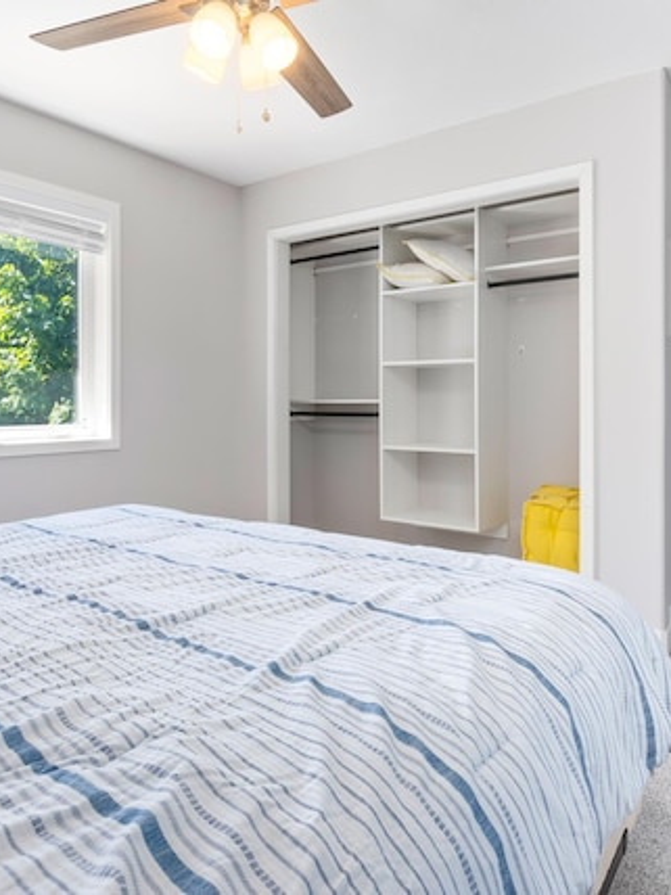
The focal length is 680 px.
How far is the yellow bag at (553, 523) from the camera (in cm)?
314.5
